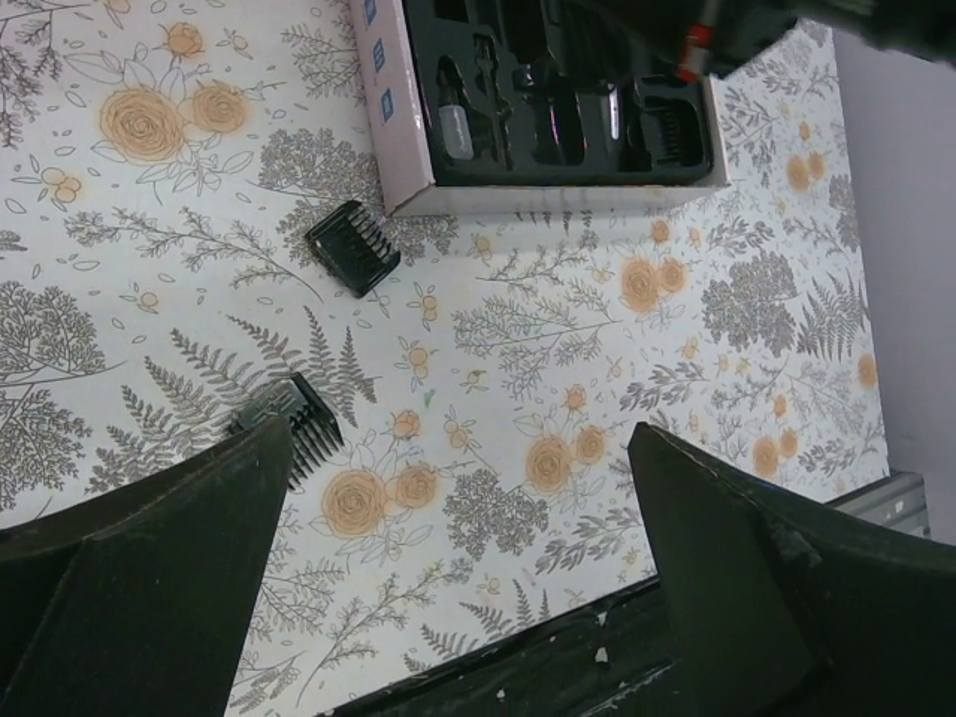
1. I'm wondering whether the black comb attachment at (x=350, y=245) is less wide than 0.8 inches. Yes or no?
No
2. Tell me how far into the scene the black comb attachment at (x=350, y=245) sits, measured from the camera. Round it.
14 inches
